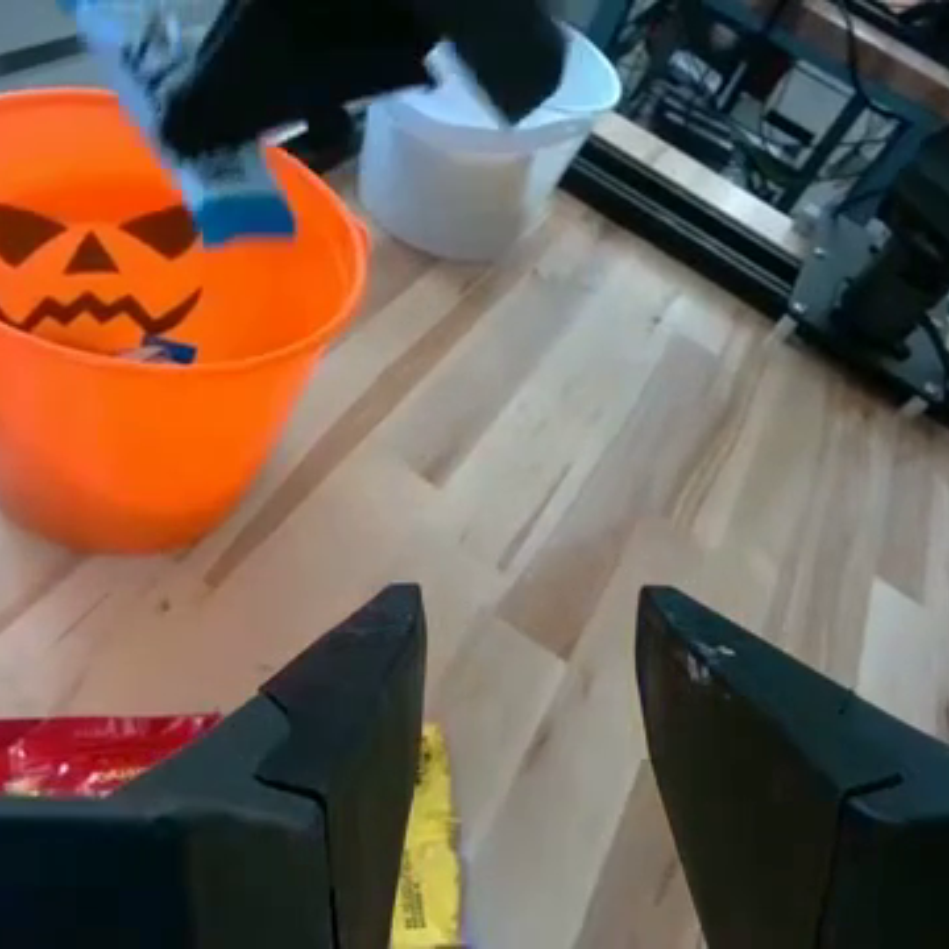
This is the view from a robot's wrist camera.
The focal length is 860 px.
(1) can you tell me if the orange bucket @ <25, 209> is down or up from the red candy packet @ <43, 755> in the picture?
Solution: up
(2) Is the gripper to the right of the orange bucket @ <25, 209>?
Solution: Yes
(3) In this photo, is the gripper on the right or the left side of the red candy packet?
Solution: right
